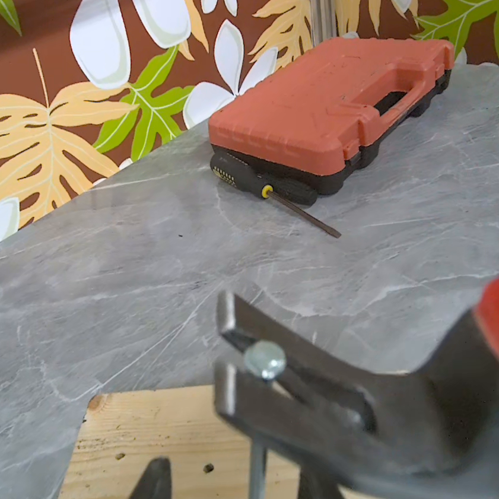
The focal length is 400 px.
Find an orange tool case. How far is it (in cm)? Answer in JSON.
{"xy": [330, 106], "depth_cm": 42.9}
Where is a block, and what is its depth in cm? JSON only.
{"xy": [159, 434], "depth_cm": 22.6}
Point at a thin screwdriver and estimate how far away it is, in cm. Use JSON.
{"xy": [287, 200], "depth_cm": 42.3}
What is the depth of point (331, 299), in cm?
31.9
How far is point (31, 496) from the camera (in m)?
0.260
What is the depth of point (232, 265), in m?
0.375
